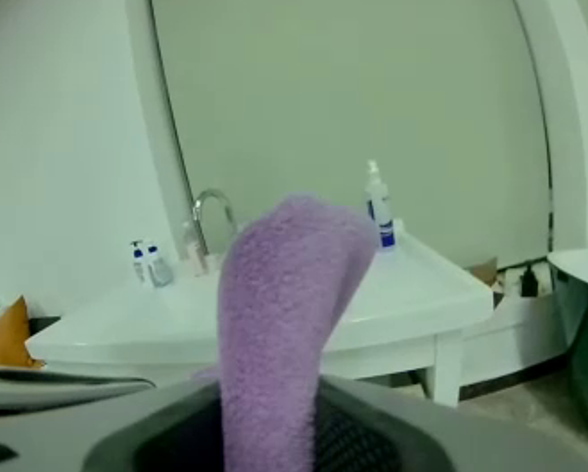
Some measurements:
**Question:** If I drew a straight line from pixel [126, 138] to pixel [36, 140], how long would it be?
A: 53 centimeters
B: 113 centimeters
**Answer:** A: 53 centimeters

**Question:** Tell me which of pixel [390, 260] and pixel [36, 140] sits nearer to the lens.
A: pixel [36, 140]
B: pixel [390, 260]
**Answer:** B: pixel [390, 260]

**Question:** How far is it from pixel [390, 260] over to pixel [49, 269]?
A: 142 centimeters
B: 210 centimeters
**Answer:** A: 142 centimeters

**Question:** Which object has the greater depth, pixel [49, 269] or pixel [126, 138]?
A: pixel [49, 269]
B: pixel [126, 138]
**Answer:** A: pixel [49, 269]

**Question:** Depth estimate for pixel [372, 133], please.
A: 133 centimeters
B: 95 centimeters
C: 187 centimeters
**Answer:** B: 95 centimeters

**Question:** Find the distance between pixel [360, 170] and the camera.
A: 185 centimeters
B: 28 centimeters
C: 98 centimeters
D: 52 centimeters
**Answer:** C: 98 centimeters

